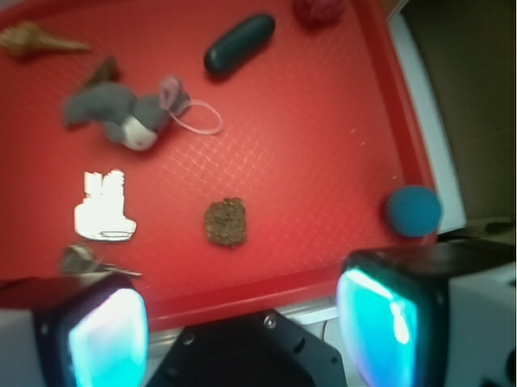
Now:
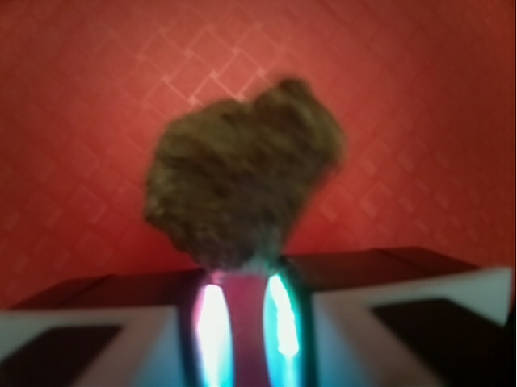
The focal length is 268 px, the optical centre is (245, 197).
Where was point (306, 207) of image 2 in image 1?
[246, 227]
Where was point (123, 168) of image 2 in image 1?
[185, 220]
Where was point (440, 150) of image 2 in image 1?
[292, 202]
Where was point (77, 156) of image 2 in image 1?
[170, 217]
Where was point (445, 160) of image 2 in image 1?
[294, 205]
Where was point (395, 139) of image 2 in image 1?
[274, 200]
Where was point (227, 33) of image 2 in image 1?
[215, 174]
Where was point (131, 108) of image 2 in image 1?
[187, 201]
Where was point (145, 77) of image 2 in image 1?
[190, 191]
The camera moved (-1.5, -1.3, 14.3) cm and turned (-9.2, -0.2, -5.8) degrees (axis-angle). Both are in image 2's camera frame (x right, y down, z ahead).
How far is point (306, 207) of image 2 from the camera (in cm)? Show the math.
In image 1: (246, 227)
Lens distortion: small
Corrected for the turn = (246, 227) rotated by (9.2, 0.2, 5.8) degrees = (246, 184)
Disparity in x = 246 - 306 = -60 px
Pixels from centre = 246 - 245 = 1 px
Depth = (focal length * move right - pixels from centre * move ahead) / disparity = (268 * (-1.5) - 1 * 14.3) / (-60) = (-402 - 14.3) / (-60) = -416.3 / (-60) = 6.9 cm
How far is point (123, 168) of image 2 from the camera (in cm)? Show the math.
In image 1: (185, 220)
Lens distortion: small
Corrected for the turn = (185, 220) rotated by (9.2, 0.2, 5.8) degrees = (186, 171)
Disparity in x = 186 - 123 = 63 px
Pixels from centre = 186 - 245 = -59 px
Depth = (focal length * move right - pixels from centre * move ahead) / disparity = (268 * (-1.5) - (-59) * 14.3) / 63 = (-402 - (-843.7)) / 63 = 441.7 / 63 = 7.0 cm
